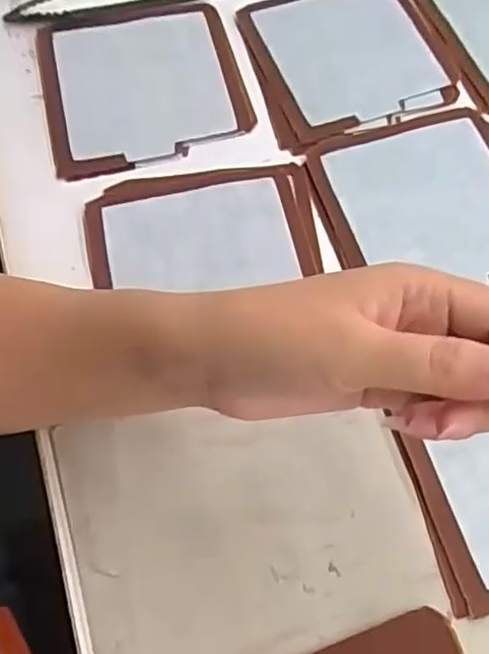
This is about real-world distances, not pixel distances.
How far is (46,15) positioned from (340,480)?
1.246ft

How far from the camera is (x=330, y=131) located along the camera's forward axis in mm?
418

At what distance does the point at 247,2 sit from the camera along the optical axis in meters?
0.476

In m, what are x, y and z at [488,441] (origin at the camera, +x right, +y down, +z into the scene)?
(0.129, 0.060, 0.317)

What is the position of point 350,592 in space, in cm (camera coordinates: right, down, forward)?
(5.3, 12.8, 30.0)

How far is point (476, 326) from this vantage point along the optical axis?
0.221 m

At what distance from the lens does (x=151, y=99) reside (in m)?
0.434

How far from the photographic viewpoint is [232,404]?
0.255 m

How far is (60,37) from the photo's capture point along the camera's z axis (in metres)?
0.457

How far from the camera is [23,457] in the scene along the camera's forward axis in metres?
0.770

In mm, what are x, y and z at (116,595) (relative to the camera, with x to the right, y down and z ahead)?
(-58, 127, 307)

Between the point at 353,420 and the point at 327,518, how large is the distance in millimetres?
51

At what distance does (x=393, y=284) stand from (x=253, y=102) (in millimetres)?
248

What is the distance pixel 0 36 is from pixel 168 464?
0.331 m

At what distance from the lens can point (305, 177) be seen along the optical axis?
41.4 centimetres

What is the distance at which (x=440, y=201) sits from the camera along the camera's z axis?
401 mm
